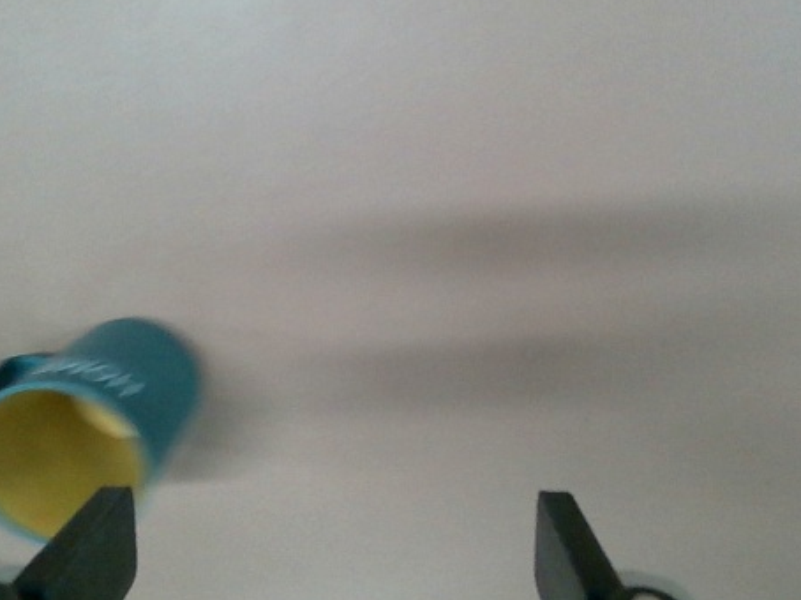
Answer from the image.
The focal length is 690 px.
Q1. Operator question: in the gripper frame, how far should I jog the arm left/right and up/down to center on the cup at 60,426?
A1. left 16.0 centimeters and down 5.2 centimeters

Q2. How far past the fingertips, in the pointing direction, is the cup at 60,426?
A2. 19.1 centimeters

